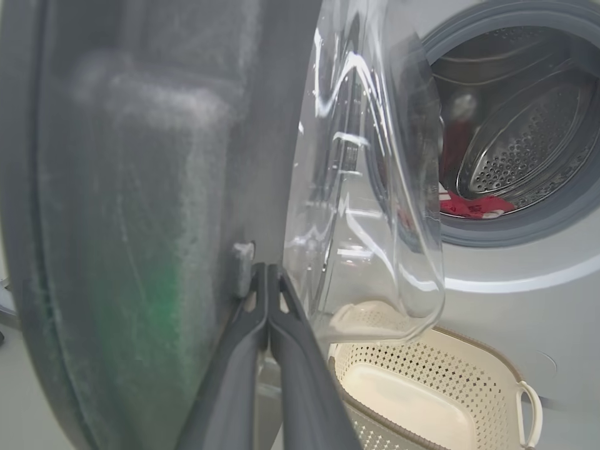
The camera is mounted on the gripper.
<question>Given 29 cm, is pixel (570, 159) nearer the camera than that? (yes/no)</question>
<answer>No.</answer>
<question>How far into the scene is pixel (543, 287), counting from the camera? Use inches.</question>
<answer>18.4 in.</answer>
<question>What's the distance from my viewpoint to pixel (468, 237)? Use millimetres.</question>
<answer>485 mm.</answer>
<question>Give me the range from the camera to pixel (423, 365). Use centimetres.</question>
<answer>57.3 cm.</answer>
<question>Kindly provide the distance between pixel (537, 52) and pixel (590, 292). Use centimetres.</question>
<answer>32.8 cm.</answer>
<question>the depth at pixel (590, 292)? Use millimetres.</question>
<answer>451 mm.</answer>
